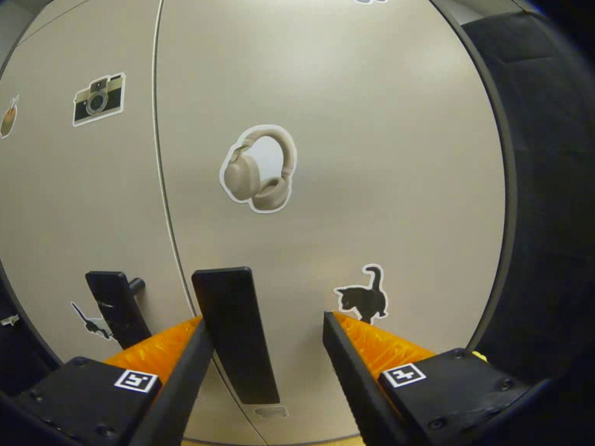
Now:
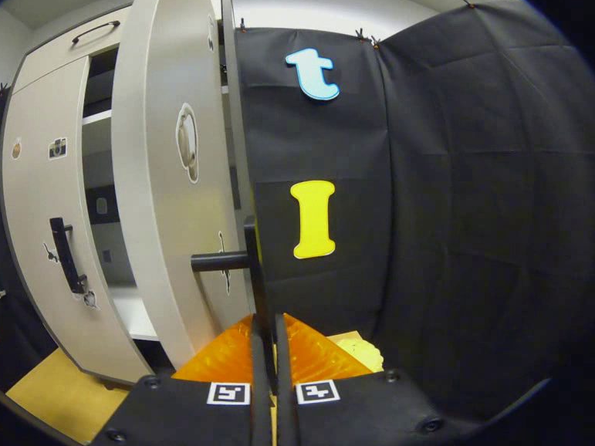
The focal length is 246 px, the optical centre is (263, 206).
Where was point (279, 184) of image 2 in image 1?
hidden
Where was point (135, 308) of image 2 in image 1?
hidden
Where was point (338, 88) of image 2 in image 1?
hidden
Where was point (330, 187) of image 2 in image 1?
hidden
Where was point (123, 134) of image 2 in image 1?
moved
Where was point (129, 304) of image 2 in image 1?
hidden
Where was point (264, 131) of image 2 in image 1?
hidden
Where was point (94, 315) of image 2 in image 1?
hidden
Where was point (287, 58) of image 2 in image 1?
hidden
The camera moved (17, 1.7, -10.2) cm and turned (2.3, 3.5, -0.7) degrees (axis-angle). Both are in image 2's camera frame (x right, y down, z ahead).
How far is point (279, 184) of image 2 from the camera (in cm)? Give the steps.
Same point in image 1: hidden, so can't triangulate
Estimated depth ~ 81.8 cm
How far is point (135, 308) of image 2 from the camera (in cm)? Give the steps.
Same point in image 1: hidden, so can't triangulate
Estimated depth ~ 49.3 cm
